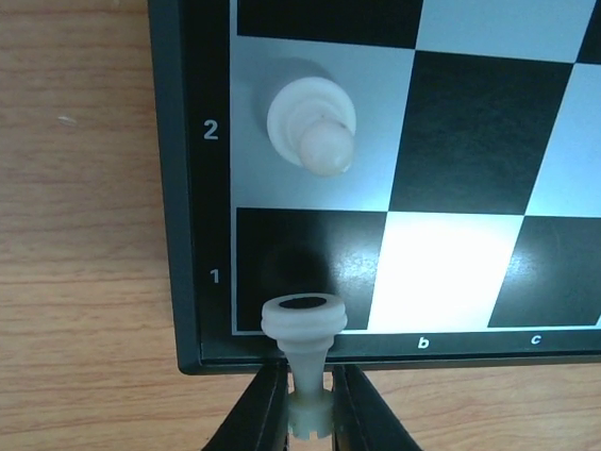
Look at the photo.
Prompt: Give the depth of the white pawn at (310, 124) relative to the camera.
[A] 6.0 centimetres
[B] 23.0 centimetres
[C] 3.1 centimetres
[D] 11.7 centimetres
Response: A

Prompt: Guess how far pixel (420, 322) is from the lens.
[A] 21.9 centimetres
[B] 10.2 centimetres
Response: B

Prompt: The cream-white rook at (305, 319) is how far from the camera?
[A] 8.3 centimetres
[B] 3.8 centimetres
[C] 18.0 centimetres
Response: A

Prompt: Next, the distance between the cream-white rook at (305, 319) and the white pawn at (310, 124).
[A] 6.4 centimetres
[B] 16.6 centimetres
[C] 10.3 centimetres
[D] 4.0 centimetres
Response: D

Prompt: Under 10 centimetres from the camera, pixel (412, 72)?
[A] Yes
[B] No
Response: A

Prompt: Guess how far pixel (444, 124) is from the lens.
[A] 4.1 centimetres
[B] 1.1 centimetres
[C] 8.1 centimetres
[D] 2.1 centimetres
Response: C

